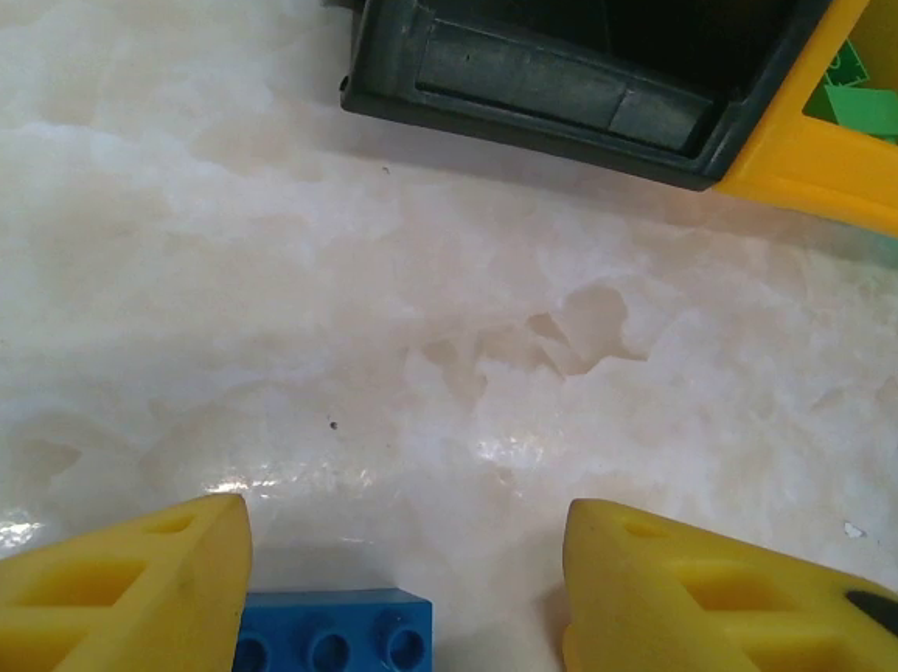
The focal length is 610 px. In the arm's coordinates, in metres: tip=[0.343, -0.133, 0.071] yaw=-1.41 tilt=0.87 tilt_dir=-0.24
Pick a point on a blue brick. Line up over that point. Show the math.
Blue brick: pixel (376, 629)
Going straight down, the gripper lands at: (303, 520)
Offset right in the image ≈ 0.011 m
Offset up in the image ≈ -0.020 m
Image right, in the arm's axes = (cos(yaw), sin(yaw)) = (cos(-1.41), sin(-1.41)) = (0.160, -0.987)
Image up, in the arm's axes = (-sin(yaw), cos(yaw)) = (0.987, 0.160)
Move = offset right × image right + offset up × image up = 0.011 × (0.160, -0.987) + (-0.020) × (0.987, 0.160) = (-0.018, -0.014) m
Goal = tip + move = (0.343, -0.133) + (-0.018, -0.014) = (0.325, -0.147) m
Length of the move = √((-0.018)² + (-0.014)²) = 0.023 m
Lined up before the move (within 0.02 m)? 0.023 ≥ 0.02, so no
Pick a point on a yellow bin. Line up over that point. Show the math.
Yellow bin: pixel (805, 163)
Going straight down, the gripper lands at: (303, 520)
Offset right in the image ≈ 0.144 m
Offset up in the image ≈ 0.108 m
Image right, in the arm's axes = (cos(yaw), sin(yaw)) = (cos(-1.41), sin(-1.41)) = (0.160, -0.987)
Image up, in the arm's axes = (-sin(yaw), cos(yaw)) = (0.987, 0.160)
Move = offset right × image right + offset up × image up = 0.144 × (0.160, -0.987) + 0.108 × (0.987, 0.160) = (0.130, -0.125) m
Goal = tip + move = (0.343, -0.133) + (0.130, -0.125) = (0.473, -0.258) m
Length of the move = √(0.130² + (-0.125)²) = 0.180 m
Lined up before the move (within 0.02 m)? 0.180 ≥ 0.02, so no
